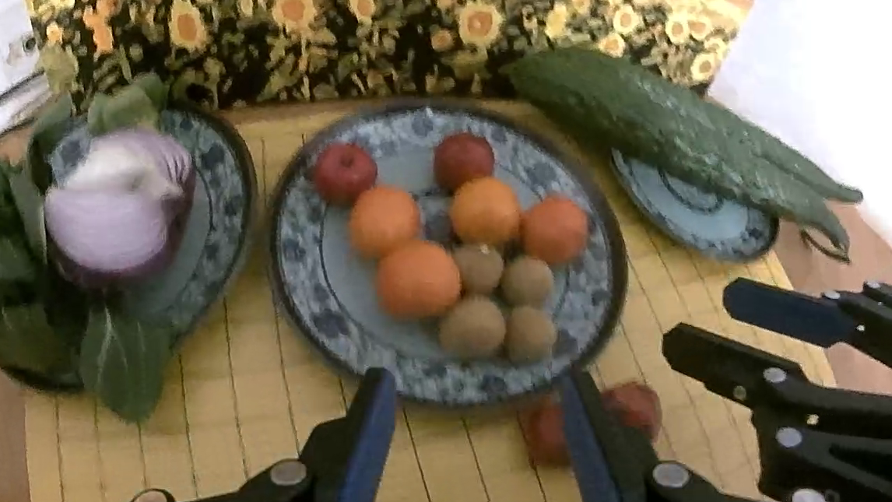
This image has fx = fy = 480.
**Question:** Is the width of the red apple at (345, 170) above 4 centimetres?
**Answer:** nope

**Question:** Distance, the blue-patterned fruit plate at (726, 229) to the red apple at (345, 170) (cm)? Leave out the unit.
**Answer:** 24.5

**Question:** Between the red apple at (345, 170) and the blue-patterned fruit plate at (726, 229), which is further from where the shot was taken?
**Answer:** blue-patterned fruit plate

